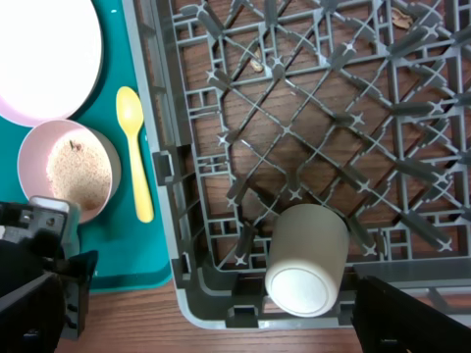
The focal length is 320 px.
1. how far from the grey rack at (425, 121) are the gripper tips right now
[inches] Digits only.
11.9
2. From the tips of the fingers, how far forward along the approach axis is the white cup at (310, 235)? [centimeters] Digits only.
15.2
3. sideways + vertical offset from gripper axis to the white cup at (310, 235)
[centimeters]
8.6 to the right, 8.7 down
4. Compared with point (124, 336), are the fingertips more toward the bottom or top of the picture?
top
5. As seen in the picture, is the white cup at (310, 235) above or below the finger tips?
above
